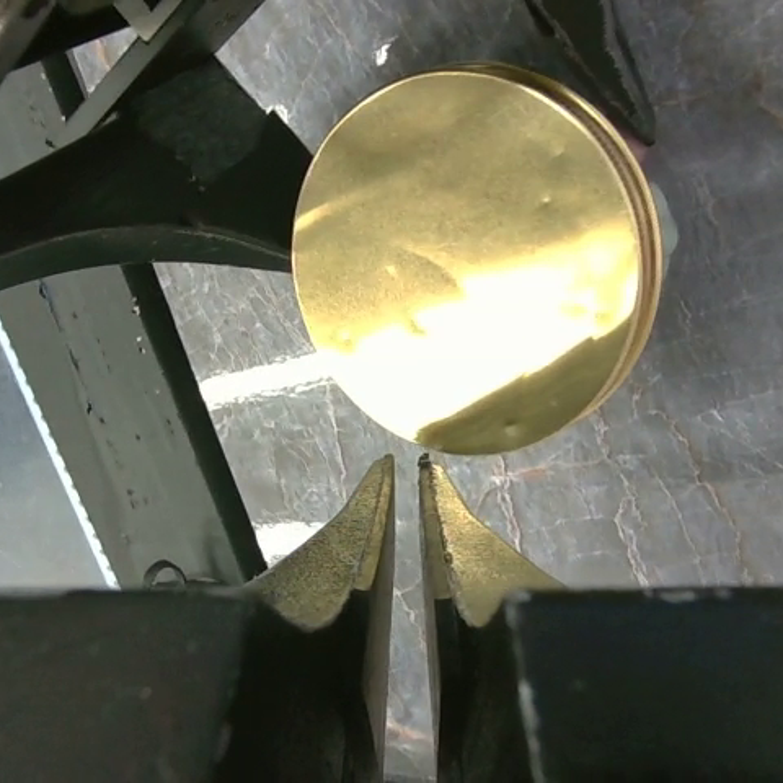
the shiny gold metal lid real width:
0.082 meters
